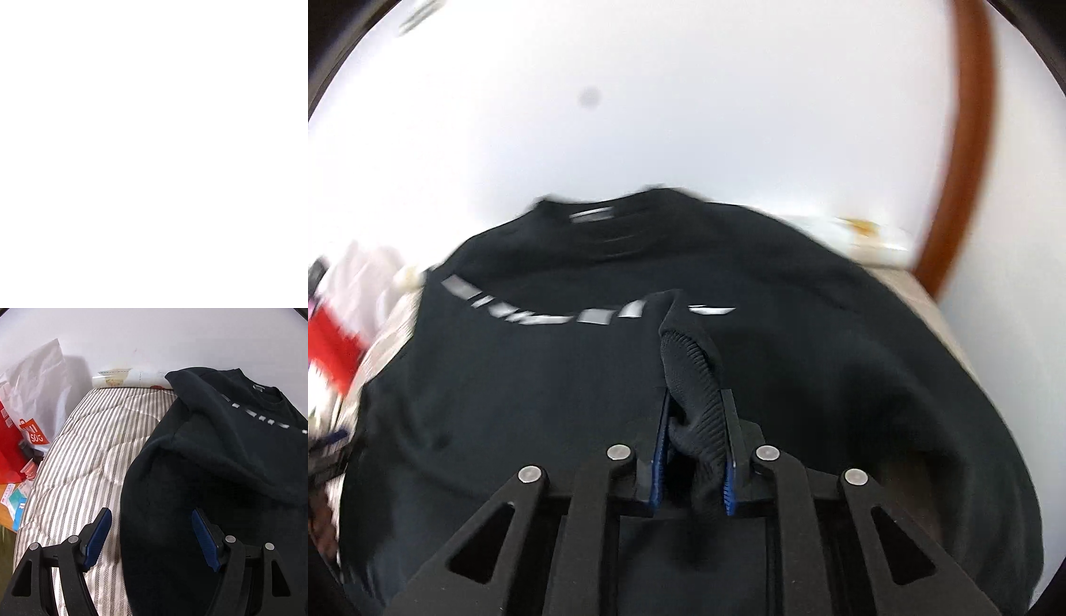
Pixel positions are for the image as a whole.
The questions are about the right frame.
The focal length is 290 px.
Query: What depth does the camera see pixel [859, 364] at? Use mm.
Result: It's 194 millimeters away.
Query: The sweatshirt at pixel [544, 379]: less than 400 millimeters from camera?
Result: Yep.
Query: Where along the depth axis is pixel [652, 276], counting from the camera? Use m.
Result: It's about 0.301 meters away.
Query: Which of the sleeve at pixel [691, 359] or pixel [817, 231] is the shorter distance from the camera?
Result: The nearer one is the sleeve at pixel [691, 359].
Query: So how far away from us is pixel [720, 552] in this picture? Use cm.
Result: Roughly 10.7 centimeters from the viewpoint.
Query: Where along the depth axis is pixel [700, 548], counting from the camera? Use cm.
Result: Looks like 10.9 centimeters.
